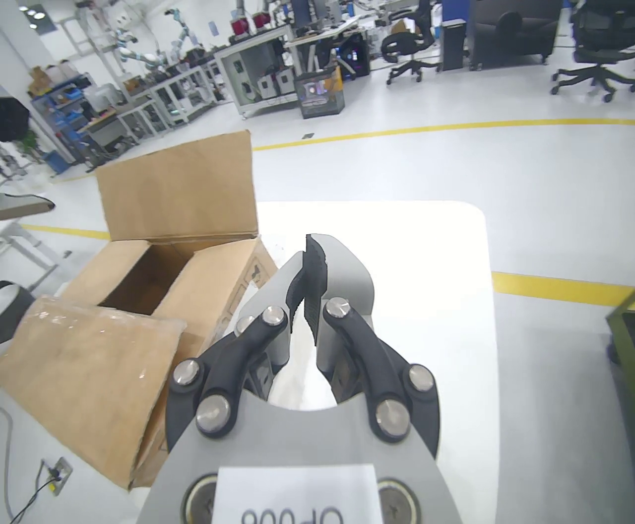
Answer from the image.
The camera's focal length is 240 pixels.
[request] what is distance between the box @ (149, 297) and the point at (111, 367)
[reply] about 0.24 m
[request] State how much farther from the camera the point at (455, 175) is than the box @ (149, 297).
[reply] about 0.95 m
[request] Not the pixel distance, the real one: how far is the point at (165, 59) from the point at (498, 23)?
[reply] about 4.84 m
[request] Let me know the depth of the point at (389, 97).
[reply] about 2.48 m
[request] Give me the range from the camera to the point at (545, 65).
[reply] about 2.06 m
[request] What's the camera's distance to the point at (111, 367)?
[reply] about 0.21 m
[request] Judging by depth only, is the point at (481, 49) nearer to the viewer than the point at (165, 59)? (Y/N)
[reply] Y
